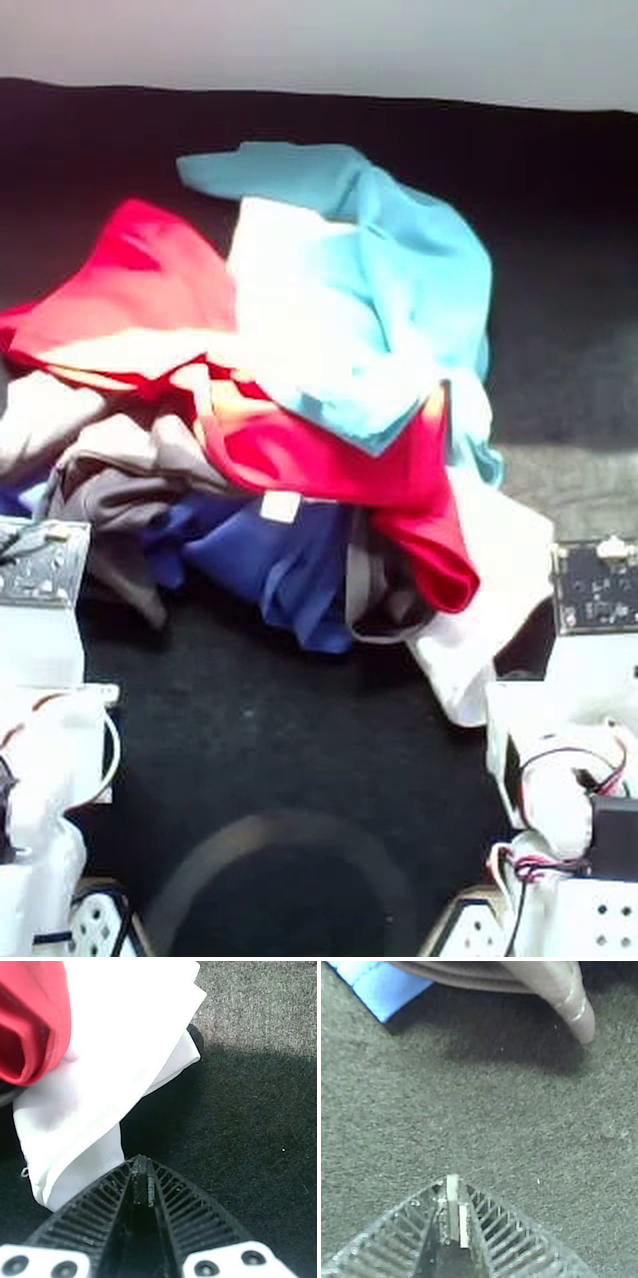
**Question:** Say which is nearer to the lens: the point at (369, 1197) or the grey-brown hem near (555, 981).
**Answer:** grey-brown hem near (555, 981)

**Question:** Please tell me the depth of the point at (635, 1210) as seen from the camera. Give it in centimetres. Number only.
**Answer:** 16.1

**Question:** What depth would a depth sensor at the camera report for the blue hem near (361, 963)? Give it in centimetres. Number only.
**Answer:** 15.2

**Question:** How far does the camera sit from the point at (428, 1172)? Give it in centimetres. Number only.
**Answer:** 15.6

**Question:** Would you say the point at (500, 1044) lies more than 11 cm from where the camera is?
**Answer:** yes

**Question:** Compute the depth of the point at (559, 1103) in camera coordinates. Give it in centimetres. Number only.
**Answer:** 16.0

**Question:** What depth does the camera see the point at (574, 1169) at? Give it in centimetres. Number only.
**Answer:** 16.0

